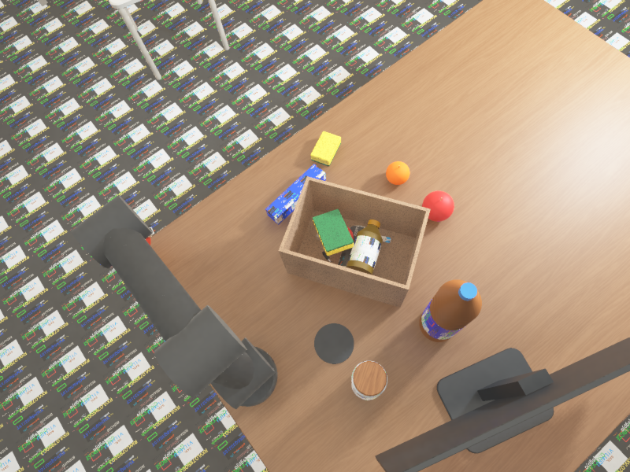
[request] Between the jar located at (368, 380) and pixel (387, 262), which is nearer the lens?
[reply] For pixel (387, 262) versus the jar located at (368, 380), closer to the camera is the jar located at (368, 380).
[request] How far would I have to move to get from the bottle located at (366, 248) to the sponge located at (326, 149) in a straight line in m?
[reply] The bottle located at (366, 248) and the sponge located at (326, 149) are 0.366 metres apart.
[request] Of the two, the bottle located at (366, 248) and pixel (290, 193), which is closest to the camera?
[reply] Comparing how far the bottle located at (366, 248) and pixel (290, 193) are from the camera, the nearer is the bottle located at (366, 248).
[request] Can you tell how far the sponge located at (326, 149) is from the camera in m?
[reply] Looking through the camera, the sponge located at (326, 149) is about 1.287 metres away.
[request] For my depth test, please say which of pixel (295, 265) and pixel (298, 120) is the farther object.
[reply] In terms of distance to the camera, between pixel (295, 265) and pixel (298, 120) the larger belongs to pixel (298, 120).
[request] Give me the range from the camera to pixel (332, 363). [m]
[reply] Pixel (332, 363) lies at roughly 1.091 metres from the camera.
